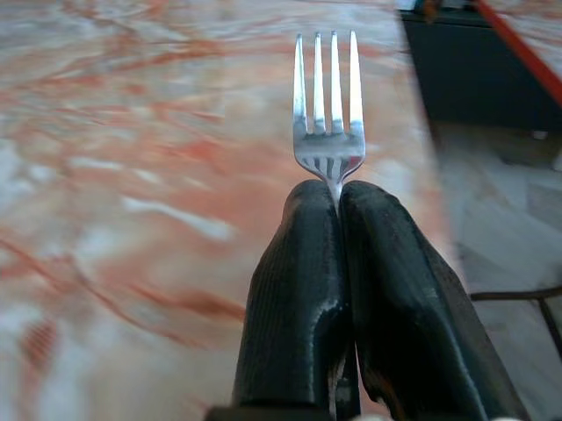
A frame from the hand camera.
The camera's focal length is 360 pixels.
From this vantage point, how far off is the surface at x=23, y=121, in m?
0.263 m
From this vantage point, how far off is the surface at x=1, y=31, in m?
0.406 m
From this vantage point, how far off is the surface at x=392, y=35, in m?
0.433 m
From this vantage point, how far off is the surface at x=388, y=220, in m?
0.070 m
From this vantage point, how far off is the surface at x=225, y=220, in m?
0.192 m
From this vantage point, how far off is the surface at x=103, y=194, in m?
0.206 m
